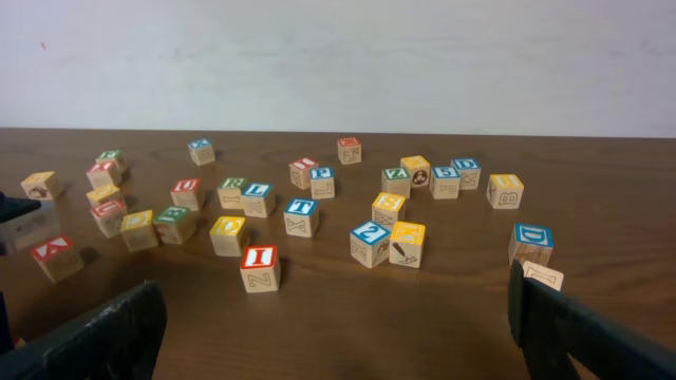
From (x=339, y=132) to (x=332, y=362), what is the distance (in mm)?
438

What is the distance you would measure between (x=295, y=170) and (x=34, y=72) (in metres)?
0.63

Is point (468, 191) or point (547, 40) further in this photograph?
point (547, 40)

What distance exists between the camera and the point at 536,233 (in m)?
0.32

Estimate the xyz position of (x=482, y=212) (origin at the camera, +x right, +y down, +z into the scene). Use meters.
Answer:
(0.171, 0.028, 0.397)

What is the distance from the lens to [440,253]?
0.34 meters

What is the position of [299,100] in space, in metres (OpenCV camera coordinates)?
(-0.063, -0.156, 0.609)

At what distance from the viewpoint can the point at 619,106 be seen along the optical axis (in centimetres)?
52.4

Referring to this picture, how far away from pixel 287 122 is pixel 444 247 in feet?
1.29

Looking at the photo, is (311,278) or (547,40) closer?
(311,278)

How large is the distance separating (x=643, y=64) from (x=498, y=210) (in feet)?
1.12

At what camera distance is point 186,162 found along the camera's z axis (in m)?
0.56

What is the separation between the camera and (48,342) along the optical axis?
0.06 meters

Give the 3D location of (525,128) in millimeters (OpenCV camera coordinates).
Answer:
(316, -100, 565)

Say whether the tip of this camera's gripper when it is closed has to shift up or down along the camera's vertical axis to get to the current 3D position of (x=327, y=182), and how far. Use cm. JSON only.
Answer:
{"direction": "up", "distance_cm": 4.3}

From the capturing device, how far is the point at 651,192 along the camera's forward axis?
1.350 ft

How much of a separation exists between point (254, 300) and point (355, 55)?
415 mm

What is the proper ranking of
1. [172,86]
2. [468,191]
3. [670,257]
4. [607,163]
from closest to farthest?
[670,257]
[468,191]
[607,163]
[172,86]

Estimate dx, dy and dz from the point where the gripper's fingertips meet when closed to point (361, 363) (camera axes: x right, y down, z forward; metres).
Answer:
(0.020, 0.093, 0.154)

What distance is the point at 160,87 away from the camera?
644 millimetres

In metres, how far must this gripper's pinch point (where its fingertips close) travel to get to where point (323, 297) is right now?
0.22

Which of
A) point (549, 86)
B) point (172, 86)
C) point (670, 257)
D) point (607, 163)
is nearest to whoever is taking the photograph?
point (670, 257)

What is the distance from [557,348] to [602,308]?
0.26 meters

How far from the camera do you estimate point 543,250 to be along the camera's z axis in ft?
1.01

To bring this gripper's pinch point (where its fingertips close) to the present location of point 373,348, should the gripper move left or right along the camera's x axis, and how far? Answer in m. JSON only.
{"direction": "right", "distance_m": 0.029}

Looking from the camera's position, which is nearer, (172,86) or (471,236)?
(471,236)

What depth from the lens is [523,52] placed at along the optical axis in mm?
509
